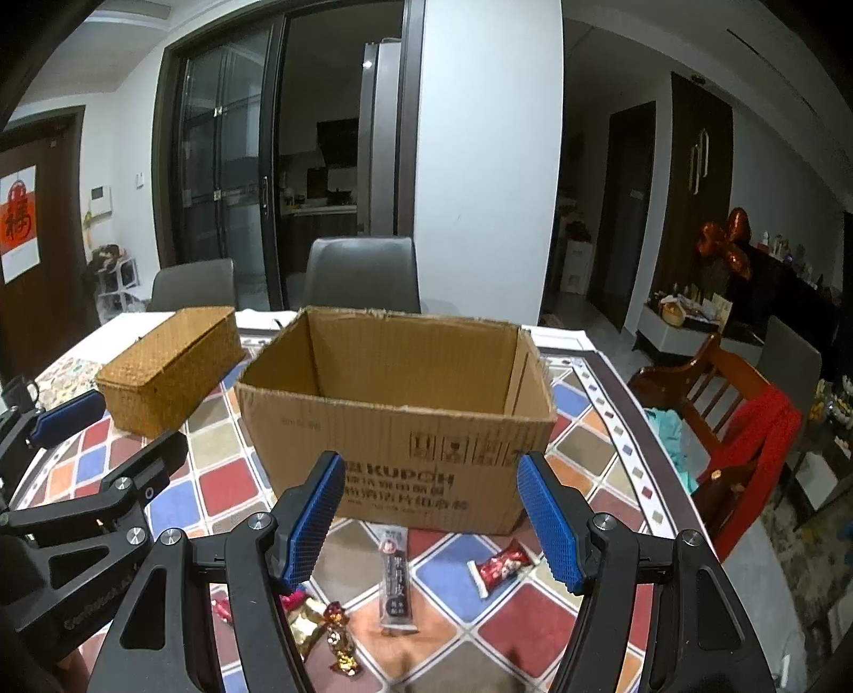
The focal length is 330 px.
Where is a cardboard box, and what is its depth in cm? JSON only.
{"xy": [336, 373], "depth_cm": 36.8}
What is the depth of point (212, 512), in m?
0.265
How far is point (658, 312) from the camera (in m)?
1.911
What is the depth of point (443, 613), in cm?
21.1
